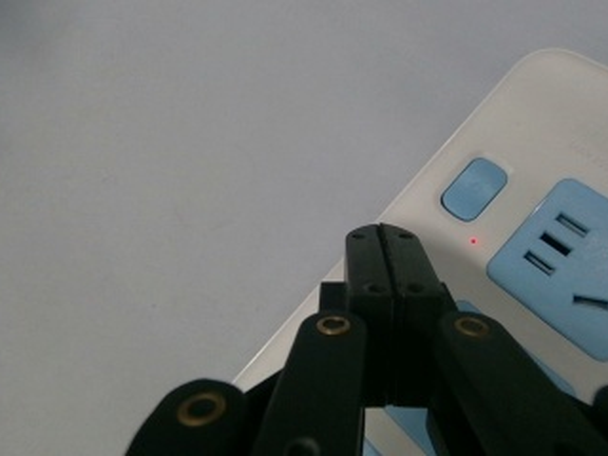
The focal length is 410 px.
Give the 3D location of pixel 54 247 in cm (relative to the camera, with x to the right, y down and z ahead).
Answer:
(-11.5, 0.9, 19.8)

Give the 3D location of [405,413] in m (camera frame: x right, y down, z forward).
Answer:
(0.024, 0.044, 0.096)

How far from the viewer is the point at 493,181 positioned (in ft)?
0.35

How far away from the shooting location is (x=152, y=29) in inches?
8.60

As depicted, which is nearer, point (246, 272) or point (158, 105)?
point (246, 272)

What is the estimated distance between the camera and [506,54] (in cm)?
14.4

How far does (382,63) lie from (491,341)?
129 millimetres

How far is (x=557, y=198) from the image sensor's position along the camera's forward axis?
0.10m

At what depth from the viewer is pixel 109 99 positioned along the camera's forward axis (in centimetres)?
21.4

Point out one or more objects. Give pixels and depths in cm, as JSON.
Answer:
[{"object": "blue switch", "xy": [475, 189], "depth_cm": 10.8}, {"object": "small red light", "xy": [474, 240], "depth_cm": 10.4}, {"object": "blue socket", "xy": [591, 265], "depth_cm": 9.2}]

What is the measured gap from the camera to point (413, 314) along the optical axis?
2.84 inches

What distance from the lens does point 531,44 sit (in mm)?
141

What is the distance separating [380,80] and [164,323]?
127 millimetres

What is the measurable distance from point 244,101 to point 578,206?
13.6cm

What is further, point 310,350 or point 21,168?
point 21,168

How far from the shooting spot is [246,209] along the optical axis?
16.6 cm

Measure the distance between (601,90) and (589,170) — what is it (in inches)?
0.92

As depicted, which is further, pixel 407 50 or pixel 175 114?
pixel 175 114
